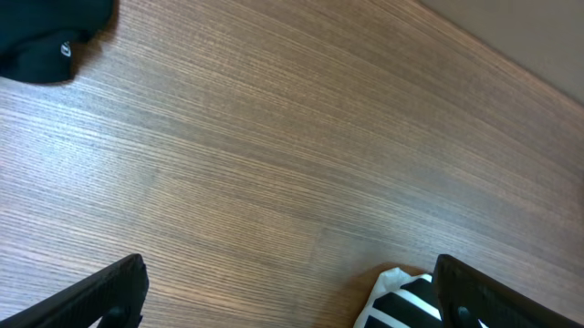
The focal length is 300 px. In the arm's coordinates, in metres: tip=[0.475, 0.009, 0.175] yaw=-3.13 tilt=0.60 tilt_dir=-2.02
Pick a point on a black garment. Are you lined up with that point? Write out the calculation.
Black garment: pixel (43, 24)
Where the gripper would land if lowered straight down: (232, 214)
Error right in the picture ≈ -0.143 m
Error up in the picture ≈ 0.144 m
Picture right, in the arm's axes = (cos(yaw), sin(yaw)) = (cos(-3.13), sin(-3.13)) = (-1.000, -0.012)
Picture up, in the arm's axes = (-sin(yaw), cos(yaw)) = (0.012, -1.000)
Move = error right × picture right + error up × picture up = -0.143 × (-1.000, -0.012) + 0.144 × (0.012, -1.000) = (0.145, -0.142) m
New position = tip + move = (0.475, 0.009) + (0.145, -0.142) = (0.620, -0.133) m
Distance to move = √(0.145² + (-0.142)²) = 0.203 m
Lined up (within 0.02 m)? 0.203 ≥ 0.02, so no
